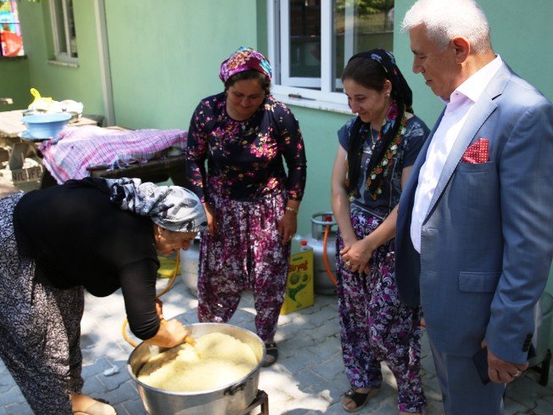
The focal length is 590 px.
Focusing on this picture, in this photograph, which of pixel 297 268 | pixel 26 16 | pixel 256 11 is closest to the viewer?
pixel 297 268

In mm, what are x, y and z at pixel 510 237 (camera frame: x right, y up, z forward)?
(720, -91, 1778)

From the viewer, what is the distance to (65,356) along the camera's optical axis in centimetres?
278

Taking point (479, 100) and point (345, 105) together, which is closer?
point (479, 100)

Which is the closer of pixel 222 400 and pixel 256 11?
pixel 222 400

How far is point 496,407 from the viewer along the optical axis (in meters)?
2.19

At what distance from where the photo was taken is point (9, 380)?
366 cm

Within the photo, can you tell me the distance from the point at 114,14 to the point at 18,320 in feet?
20.7

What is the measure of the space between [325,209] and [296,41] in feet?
5.14

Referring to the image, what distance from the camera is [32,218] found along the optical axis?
8.07ft

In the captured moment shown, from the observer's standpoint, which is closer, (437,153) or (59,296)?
(437,153)

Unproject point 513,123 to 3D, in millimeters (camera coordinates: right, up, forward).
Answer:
(720, 255, 1745)

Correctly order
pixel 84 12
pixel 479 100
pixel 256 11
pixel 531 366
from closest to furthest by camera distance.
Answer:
pixel 479 100 → pixel 531 366 → pixel 256 11 → pixel 84 12

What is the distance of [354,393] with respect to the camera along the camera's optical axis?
326 centimetres

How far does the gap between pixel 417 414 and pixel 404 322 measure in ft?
1.73

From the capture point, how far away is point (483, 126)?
71.7 inches

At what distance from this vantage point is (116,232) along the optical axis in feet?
7.73

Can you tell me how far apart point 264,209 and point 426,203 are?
153 cm

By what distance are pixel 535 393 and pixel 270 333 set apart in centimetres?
160

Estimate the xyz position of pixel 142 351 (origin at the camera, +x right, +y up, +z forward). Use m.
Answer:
(-0.66, -0.71, 2.92)

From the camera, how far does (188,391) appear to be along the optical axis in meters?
2.67

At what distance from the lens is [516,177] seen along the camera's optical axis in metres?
1.73

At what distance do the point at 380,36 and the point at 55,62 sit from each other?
7.53 meters
